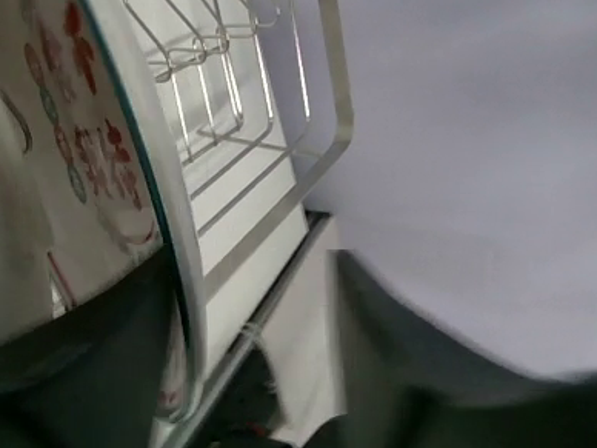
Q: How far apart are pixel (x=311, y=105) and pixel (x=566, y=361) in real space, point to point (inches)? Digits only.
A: 15.6
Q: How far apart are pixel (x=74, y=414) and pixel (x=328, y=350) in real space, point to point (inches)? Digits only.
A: 24.9
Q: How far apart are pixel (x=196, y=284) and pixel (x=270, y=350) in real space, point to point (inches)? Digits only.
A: 18.0
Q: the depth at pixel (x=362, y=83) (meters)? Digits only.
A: 0.566
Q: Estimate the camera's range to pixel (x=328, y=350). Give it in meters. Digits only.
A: 0.690
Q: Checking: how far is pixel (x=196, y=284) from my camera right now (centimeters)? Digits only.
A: 12.1
